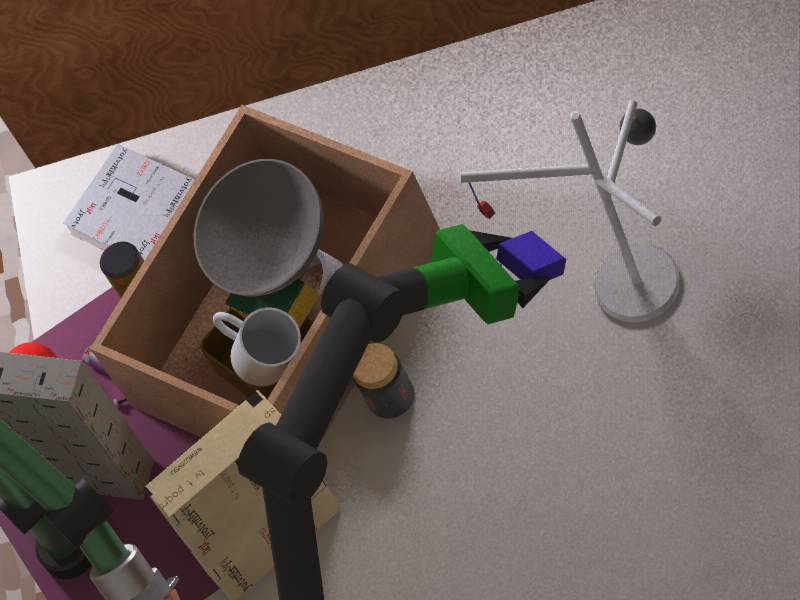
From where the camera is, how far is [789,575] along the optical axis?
12.693 feet

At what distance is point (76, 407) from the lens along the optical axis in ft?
12.765

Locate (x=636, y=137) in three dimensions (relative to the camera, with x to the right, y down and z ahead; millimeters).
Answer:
(289, -199, 3953)

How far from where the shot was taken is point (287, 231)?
4094mm

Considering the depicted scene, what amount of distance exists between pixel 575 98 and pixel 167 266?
585 mm

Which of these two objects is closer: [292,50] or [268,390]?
[268,390]

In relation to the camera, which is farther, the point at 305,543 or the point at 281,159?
the point at 281,159

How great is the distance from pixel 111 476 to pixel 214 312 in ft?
0.928

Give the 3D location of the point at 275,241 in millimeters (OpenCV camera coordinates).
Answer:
(-158, -74, 4097)

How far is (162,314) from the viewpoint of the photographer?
4.151m

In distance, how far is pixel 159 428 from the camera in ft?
13.661

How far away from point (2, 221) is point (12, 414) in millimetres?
1273

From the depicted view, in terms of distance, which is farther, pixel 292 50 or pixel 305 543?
pixel 292 50

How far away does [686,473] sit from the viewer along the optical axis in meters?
3.962

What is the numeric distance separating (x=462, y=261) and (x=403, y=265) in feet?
1.335

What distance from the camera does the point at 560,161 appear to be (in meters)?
4.208

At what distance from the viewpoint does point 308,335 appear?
13.047 ft

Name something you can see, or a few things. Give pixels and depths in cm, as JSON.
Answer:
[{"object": "mug", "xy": [261, 344], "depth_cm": 405.0}, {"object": "bowl", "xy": [258, 228], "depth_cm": 411.4}]
